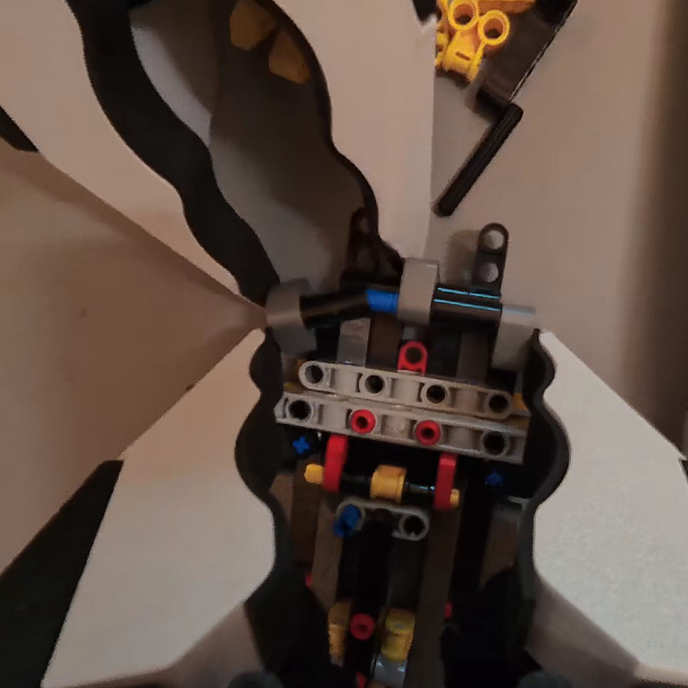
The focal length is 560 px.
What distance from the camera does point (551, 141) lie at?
143mm

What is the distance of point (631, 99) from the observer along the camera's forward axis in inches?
5.40

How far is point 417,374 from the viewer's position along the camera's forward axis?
13.7 centimetres

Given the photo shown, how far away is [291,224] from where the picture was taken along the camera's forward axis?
0.529 ft

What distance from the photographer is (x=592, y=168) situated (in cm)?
14.1

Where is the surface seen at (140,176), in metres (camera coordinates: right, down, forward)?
(-0.038, -0.032, 0.119)

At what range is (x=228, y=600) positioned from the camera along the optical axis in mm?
69

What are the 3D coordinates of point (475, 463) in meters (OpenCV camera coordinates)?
(0.035, 0.031, 0.136)

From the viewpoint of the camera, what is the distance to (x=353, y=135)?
0.109m

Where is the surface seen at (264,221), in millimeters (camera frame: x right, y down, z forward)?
(-20, -33, 163)

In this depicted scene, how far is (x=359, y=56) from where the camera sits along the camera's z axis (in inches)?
3.88

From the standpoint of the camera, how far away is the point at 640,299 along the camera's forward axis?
141 millimetres
